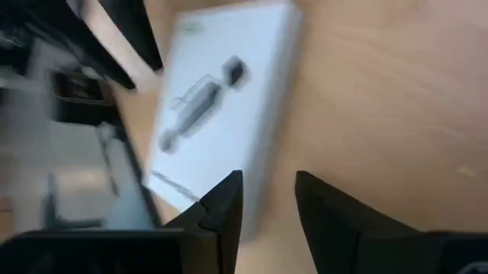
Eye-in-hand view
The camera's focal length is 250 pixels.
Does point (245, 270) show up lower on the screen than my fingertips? yes
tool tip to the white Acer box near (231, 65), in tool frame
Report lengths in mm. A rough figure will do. 17 mm to the left, 46 mm up, 33 mm forward
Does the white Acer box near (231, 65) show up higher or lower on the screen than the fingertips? higher
